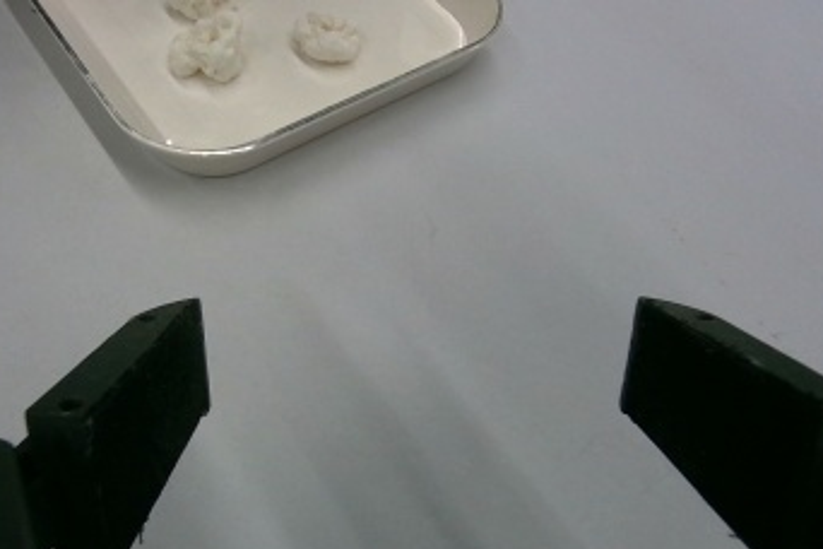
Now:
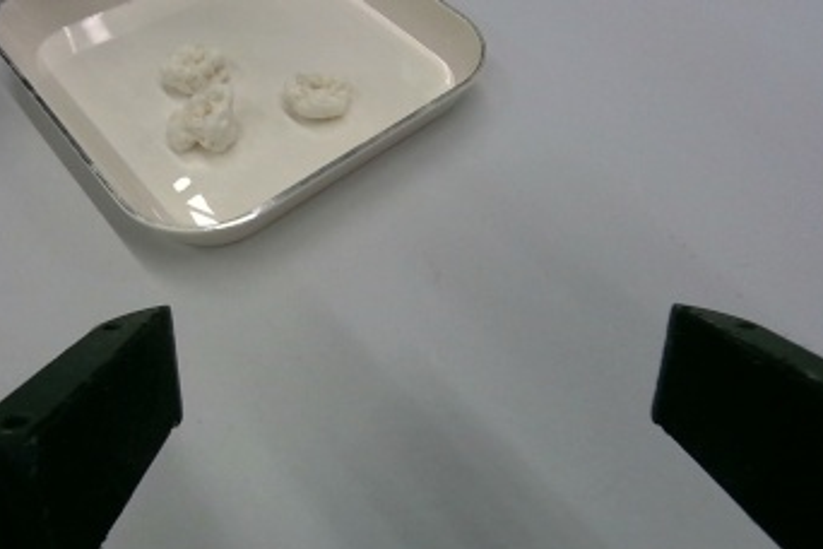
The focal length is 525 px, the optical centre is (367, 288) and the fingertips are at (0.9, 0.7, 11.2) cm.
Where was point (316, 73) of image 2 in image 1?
[328, 14]
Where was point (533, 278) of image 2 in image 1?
[527, 245]
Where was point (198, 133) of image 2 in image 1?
[202, 58]
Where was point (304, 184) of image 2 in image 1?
[307, 122]
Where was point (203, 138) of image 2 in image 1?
[206, 65]
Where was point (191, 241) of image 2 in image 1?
[184, 168]
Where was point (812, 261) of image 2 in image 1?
[792, 257]
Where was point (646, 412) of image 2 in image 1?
[615, 404]
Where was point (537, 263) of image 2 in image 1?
[533, 232]
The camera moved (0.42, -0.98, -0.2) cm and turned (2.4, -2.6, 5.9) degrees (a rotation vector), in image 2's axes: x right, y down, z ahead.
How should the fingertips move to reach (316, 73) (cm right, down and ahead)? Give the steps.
Match in image 1: (328, 14)
Lens distortion: small
Without the rotation = (328, 14) rotated by (-2.4, 2.6, -5.9) degrees = (326, 46)
Disparity in y = 46 - 73 = -27 px
Pixels from centre = 46 - 288 = -242 px
Depth = (focal length * move down - pixels from centre * move ahead) / disparity = (525 * (-0.98) - (-242) * (-0.2)) / (-27) = (-514.5 - 48.4) / (-27) = -562.9 / (-27) = 20.8 cm
Right of the camera = (x - centre x) * depth / focal length = (316 - 367) * 20.8 / 525 = -2.0 cm
Down from the camera = (y - centre y) * depth / focal length = (73 - 288) * 20.8 / 525 = -8.5 cm
From the fingertips = (right, down, depth) - fingertips = (-2.0, -8.5, 20.8) - (0.9, 0.7, 11.2) = (-2.9, -9.2, 9.6) cm
Between the fingers? no
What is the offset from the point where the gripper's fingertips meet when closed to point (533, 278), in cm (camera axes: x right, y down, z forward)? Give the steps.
Match in image 1: (527, 245)
Lens distortion: small
Without the rotation = (527, 245) rotated by (-2.4, 2.6, -5.9) degrees = (549, 249)
Disparity in y = 249 - 278 = -29 px
Pixels from centre = 249 - 288 = -39 px
Depth = (focal length * move down - pixels from centre * move ahead) / disparity = (525 * (-0.98) - (-39) * (-0.2)) / (-29) = (-514.5 - 7.8) / (-29) = -522.3 / (-29) = 18.0 cm
Right of the camera = (x - centre x) * depth / focal length = (533 - 367) * 18.0 / 525 = 5.7 cm
Down from the camera = (y - centre y) * depth / focal length = (278 - 288) * 18.0 / 525 = -0.3 cm
From the fingertips = (right, down, depth) - fingertips = (5.7, -0.3, 18.0) - (0.9, 0.7, 11.2) = (4.8, -1.0, 6.8) cm
Between the fingers? no
